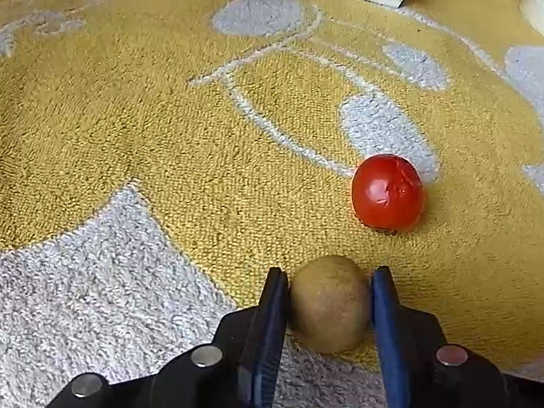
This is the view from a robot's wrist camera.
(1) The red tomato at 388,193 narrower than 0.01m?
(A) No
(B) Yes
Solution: (A)
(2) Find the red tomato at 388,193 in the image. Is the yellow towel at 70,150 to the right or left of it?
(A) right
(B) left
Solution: (B)
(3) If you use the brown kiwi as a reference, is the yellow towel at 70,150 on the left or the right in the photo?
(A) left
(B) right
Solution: (A)
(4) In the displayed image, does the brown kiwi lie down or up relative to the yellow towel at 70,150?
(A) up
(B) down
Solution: (B)
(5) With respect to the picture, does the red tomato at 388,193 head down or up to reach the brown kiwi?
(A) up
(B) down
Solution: (B)
